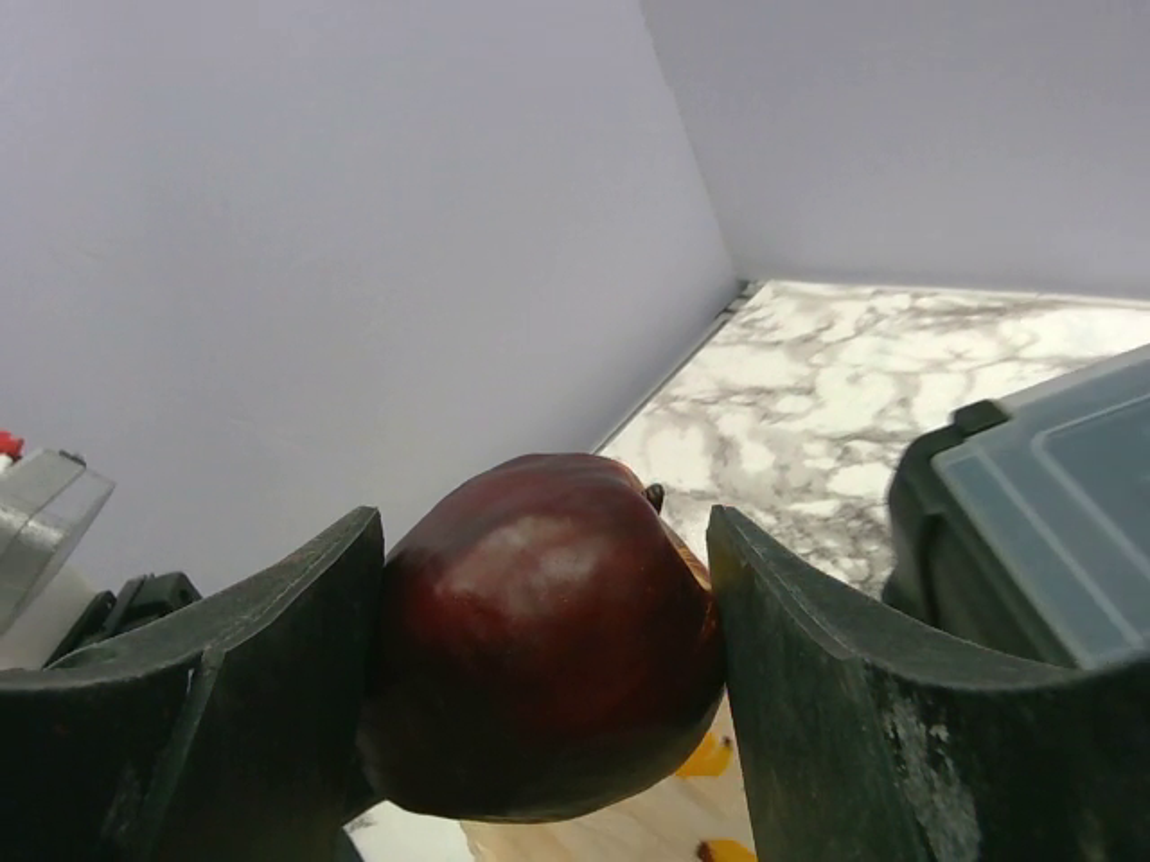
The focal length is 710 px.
the bigger dark red fruit width, estimated:
60 mm
camera-to-bigger dark red fruit distance:
111 mm
